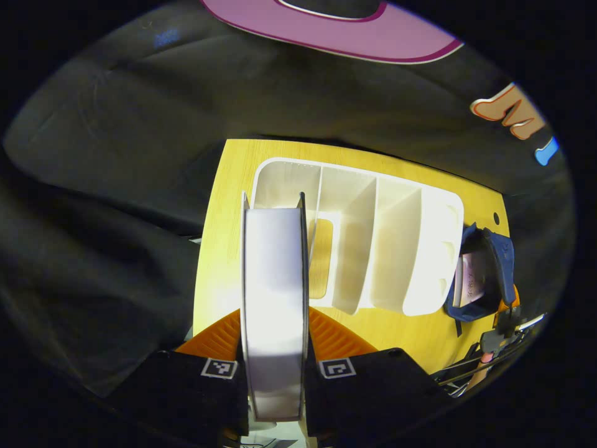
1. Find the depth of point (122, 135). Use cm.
21.9 centimetres
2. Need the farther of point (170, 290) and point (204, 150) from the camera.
Point (170, 290)
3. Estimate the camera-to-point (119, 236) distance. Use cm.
37.2 centimetres
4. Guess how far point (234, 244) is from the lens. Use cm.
40.1 centimetres
